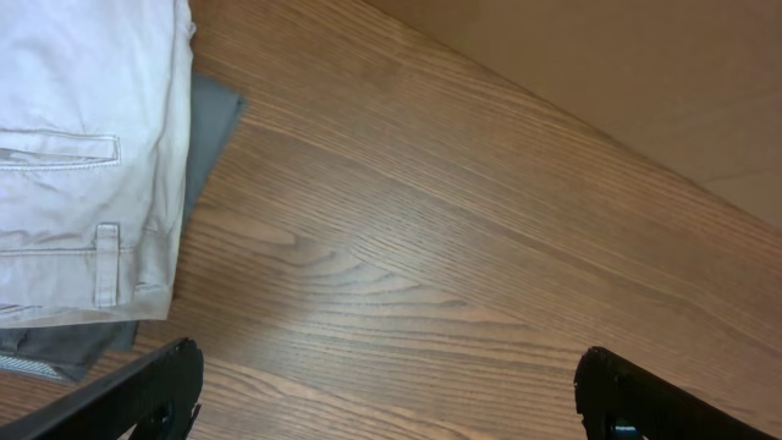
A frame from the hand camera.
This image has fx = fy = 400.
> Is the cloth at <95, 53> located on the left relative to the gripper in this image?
Yes
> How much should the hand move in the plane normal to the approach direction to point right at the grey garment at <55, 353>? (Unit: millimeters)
left: 238, then down: 135
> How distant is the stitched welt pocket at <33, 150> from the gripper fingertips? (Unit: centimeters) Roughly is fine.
30
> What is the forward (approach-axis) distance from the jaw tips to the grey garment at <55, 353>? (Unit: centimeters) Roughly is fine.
14
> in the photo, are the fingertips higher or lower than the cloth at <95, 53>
Lower
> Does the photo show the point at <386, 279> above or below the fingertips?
Above
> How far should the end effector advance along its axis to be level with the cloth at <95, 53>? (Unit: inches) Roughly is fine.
9
